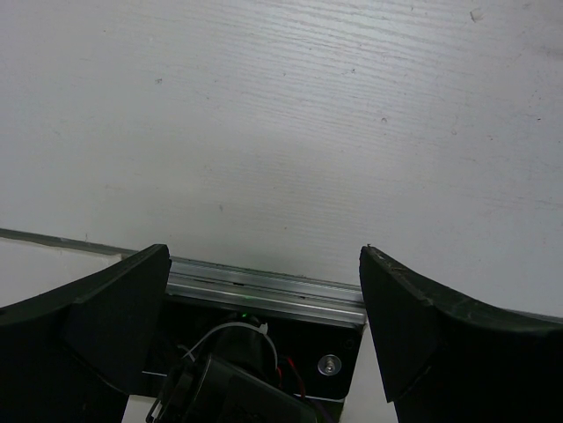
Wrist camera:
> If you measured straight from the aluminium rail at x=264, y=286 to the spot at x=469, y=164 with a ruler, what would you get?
Looks like 18.7 centimetres.
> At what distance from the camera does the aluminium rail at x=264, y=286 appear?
It's 28.5 centimetres away.
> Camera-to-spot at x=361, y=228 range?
About 27.4 centimetres from the camera.
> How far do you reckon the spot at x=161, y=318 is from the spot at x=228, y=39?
They're about 22.4 centimetres apart.
